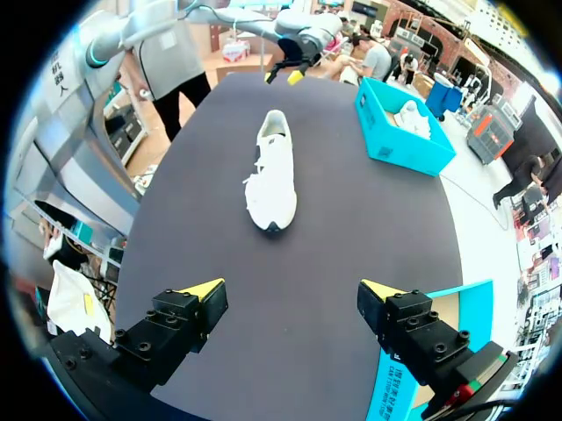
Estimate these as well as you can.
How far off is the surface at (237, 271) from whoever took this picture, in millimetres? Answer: 349 mm, roughly.
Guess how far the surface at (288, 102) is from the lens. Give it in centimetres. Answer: Around 61.9 cm.
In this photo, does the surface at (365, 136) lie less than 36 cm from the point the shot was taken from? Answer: No
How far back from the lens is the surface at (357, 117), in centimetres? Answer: Roughly 62.2 cm from the viewpoint.
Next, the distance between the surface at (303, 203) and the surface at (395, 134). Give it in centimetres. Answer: They're about 32.3 cm apart.
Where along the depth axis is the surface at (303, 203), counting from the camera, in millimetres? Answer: Looks like 430 mm.
